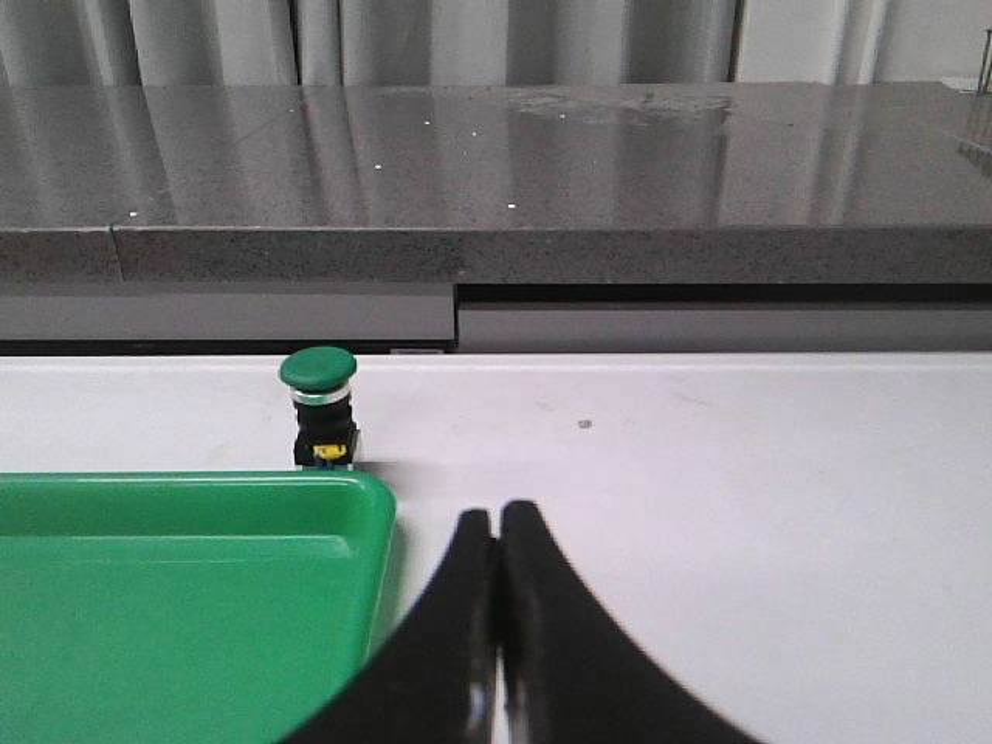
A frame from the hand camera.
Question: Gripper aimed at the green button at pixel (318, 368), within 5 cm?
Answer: Nope.

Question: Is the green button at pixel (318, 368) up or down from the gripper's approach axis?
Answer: down

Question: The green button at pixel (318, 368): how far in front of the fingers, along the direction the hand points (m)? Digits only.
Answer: 0.258

